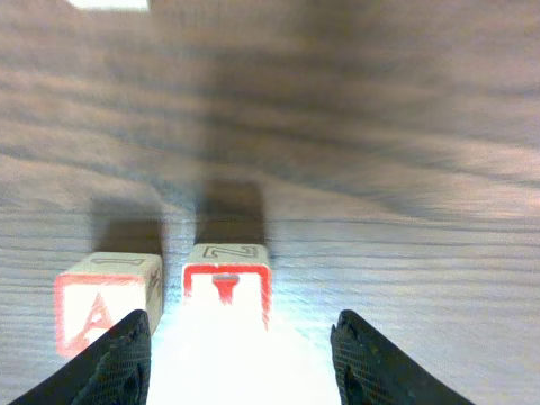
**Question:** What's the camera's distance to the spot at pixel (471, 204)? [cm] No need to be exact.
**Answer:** I'd estimate 16 centimetres.

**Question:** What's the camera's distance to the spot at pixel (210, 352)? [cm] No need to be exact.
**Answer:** I'd estimate 12 centimetres.

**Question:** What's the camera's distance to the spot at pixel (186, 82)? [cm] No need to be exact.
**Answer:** I'd estimate 14 centimetres.

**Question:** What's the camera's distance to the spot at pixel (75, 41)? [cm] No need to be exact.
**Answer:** I'd estimate 14 centimetres.

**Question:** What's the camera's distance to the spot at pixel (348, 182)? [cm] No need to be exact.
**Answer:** I'd estimate 15 centimetres.

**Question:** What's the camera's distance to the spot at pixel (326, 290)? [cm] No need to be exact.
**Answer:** I'd estimate 16 centimetres.

